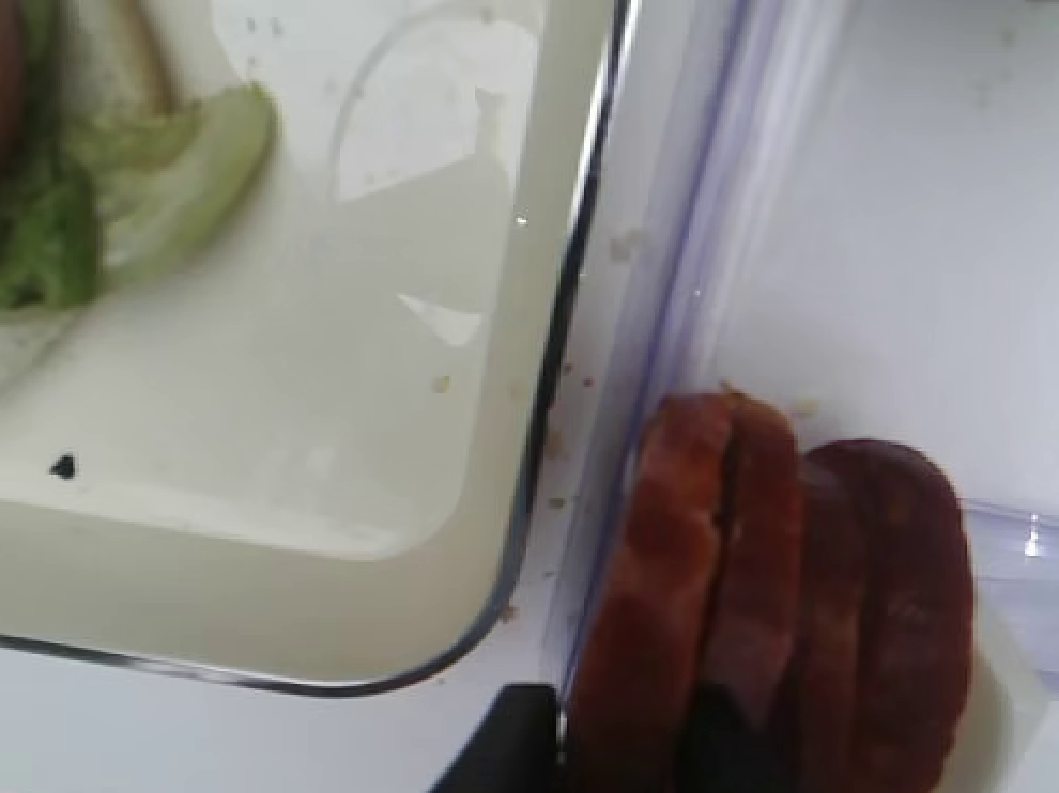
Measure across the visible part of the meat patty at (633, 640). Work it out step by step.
Actual span ≈ 1.2 cm
Edge pixels: (591, 632), (698, 654)
Span in pixels = √((698 − 591)² + (654 − 632)²) = 109 px
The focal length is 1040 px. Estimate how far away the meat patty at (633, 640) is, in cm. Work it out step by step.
Depth = focal length × actual span / span in pixels = 1040 × 1.2 / 109 = 11.4 cm
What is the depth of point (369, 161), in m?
0.15
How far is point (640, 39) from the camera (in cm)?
14.7
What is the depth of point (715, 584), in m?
0.12
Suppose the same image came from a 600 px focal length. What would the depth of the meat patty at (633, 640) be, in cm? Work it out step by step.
Depth = focal length × actual span / span in pixels = 600 × 1.2 / 109 = 6.6 cm
